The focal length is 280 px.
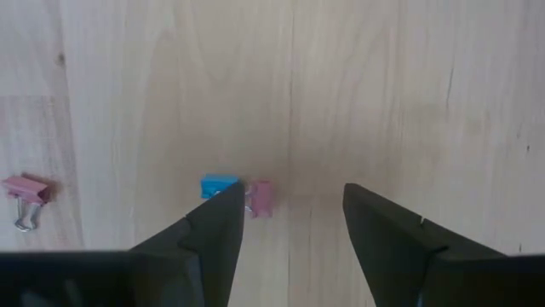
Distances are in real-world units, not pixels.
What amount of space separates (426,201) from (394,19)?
78 millimetres

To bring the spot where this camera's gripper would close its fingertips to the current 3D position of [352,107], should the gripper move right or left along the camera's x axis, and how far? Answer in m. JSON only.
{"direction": "right", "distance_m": 0.023}

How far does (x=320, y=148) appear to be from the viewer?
117mm

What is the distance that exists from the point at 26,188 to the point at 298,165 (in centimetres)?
11.5

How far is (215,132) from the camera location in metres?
0.116

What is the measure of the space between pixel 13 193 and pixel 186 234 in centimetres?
10.4

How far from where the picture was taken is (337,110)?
115 mm

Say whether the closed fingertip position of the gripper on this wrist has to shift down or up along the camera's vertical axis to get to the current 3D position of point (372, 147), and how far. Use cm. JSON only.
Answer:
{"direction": "up", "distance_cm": 2.1}

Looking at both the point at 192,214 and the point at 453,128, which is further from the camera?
the point at 453,128

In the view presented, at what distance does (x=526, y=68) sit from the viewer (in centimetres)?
11.2

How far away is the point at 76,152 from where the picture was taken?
0.116 m

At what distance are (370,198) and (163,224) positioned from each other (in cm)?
8.7

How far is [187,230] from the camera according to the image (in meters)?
0.067

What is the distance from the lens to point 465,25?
0.360 feet

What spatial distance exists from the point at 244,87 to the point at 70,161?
8.1 centimetres

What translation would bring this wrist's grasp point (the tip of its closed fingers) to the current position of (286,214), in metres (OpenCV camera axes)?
(-0.004, 0.008, 0.012)

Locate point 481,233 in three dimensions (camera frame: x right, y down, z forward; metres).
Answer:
(0.094, 0.036, 0.123)

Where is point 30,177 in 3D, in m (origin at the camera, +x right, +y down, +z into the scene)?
(-0.104, 0.010, 0.117)

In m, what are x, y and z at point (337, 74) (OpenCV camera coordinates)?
(0.027, -0.032, 0.113)

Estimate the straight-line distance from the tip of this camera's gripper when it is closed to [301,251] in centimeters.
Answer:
2.9

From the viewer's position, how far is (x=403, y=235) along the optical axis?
67 mm

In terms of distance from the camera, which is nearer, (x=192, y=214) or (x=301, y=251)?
(x=192, y=214)

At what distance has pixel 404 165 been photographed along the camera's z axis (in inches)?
4.66

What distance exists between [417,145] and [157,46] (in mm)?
115
